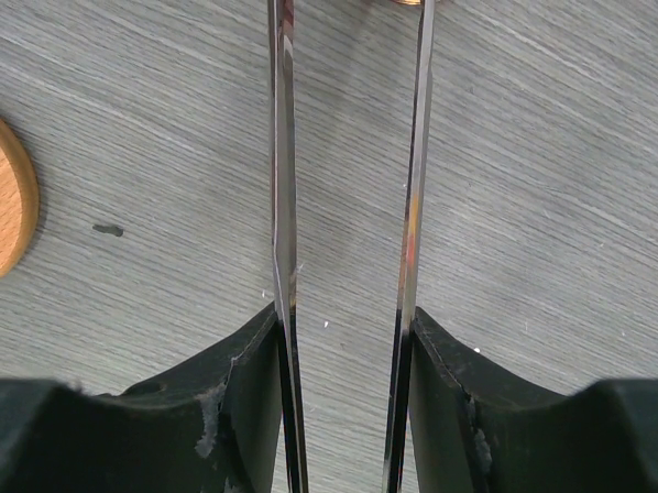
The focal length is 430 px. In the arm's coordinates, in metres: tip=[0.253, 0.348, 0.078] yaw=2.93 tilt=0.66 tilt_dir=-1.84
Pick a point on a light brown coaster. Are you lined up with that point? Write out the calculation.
Light brown coaster: pixel (18, 178)
Going straight down, the gripper lands at: (342, 273)
Error right in the picture ≈ -0.134 m
Error up in the picture ≈ 0.046 m
Picture right, in the arm's axes = (cos(yaw), sin(yaw)) = (cos(2.93), sin(2.93)) = (-0.978, 0.210)
Picture up, in the arm's axes = (-sin(yaw), cos(yaw)) = (-0.210, -0.978)
Move = error right × picture right + error up × picture up = -0.134 × (-0.978, 0.210) + 0.046 × (-0.210, -0.978) = (0.121, -0.073) m
Target = tip + move = (0.253, 0.348) + (0.121, -0.073) = (0.374, 0.275) m
Length of the move = √(0.121² + (-0.073)²) = 0.141 m
Lined up (within 0.02 m)? 0.141 ≥ 0.02, so no
